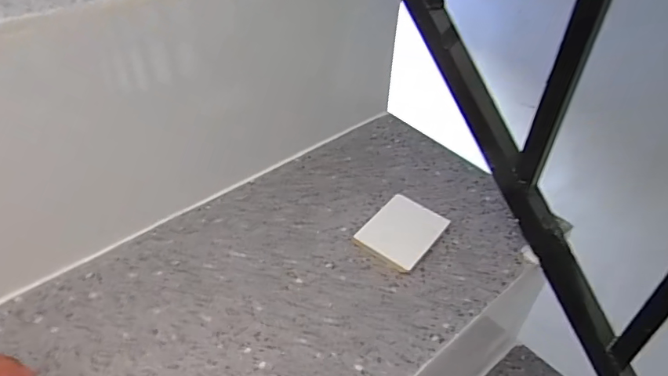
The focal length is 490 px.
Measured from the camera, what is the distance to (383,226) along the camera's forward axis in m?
0.50

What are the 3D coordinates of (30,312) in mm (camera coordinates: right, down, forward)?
(-259, 106, 414)

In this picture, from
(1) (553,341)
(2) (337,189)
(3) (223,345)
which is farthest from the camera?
(1) (553,341)

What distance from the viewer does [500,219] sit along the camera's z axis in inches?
20.42

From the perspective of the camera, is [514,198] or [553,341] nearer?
[514,198]

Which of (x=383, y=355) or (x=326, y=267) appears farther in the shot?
(x=326, y=267)

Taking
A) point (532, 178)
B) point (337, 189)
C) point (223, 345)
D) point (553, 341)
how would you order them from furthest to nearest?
point (553, 341) → point (337, 189) → point (532, 178) → point (223, 345)

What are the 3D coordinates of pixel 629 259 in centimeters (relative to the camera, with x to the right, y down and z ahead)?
(26.6, 6.5, 43.8)

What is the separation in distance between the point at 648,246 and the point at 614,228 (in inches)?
2.05

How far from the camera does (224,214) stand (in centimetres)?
50.6

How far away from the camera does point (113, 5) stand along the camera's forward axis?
0.36 meters

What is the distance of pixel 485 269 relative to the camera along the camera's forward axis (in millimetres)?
472

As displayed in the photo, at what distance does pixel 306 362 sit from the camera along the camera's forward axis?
0.39 m

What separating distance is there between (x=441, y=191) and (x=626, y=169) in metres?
0.18

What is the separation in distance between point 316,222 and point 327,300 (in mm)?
96

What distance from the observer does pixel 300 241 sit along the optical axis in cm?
48.4

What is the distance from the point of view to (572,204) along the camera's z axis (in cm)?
53.1

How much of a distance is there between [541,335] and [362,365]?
378mm

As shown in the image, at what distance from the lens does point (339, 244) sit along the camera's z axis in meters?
0.48

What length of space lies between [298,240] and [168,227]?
132mm

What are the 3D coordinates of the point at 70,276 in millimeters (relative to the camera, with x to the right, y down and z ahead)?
(-237, 80, 438)

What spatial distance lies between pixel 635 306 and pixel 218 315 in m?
0.36

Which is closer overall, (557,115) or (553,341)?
(557,115)
